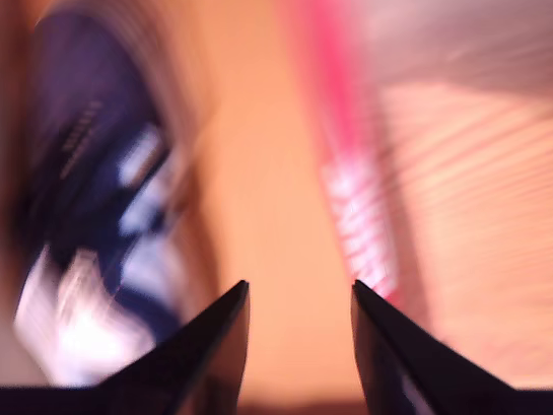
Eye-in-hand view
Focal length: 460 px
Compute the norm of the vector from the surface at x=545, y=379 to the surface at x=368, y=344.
21.6 centimetres
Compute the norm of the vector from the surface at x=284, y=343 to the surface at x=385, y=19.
21.0 centimetres
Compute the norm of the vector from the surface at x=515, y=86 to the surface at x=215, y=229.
19.4 centimetres
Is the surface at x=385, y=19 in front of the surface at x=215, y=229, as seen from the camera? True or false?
True
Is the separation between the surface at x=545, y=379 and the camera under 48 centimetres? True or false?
True
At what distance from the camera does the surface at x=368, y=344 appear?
10.9 centimetres
